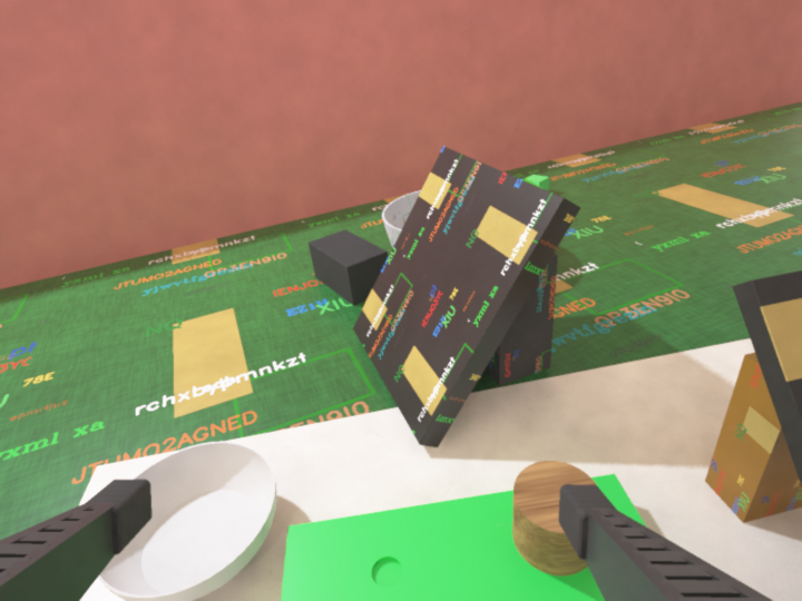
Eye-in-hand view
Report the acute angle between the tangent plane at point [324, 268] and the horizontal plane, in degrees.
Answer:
90°.
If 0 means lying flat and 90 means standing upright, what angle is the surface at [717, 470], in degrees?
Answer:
90°.
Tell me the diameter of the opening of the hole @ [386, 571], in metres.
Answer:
0.017 meters.
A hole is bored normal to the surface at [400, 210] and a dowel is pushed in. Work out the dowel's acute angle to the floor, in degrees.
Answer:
10°.
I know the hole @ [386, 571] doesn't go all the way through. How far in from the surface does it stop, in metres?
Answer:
0.003 meters.
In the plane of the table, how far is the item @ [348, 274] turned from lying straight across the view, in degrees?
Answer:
55°.
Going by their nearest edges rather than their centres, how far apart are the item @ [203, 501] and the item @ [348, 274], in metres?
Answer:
0.236 meters.
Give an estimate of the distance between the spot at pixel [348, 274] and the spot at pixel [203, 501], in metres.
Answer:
0.267 meters.
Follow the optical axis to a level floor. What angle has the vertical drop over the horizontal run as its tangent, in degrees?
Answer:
30°.
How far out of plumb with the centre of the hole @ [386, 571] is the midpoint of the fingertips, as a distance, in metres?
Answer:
0.069 meters.
